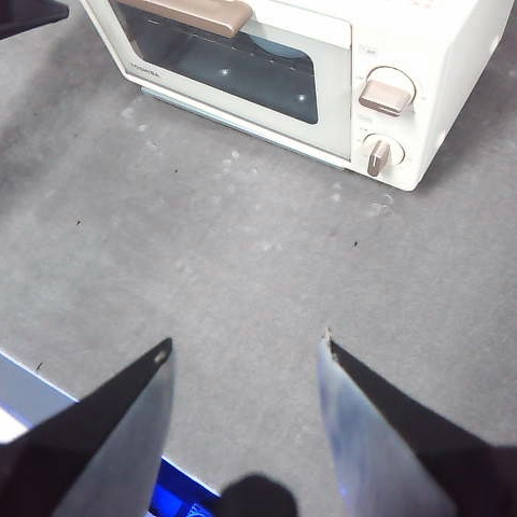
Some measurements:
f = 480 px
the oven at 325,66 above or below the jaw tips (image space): Above.
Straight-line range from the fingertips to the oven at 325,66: 0.30 m.
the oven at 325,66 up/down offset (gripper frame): 0.07 m up.
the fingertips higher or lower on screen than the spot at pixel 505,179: Lower.
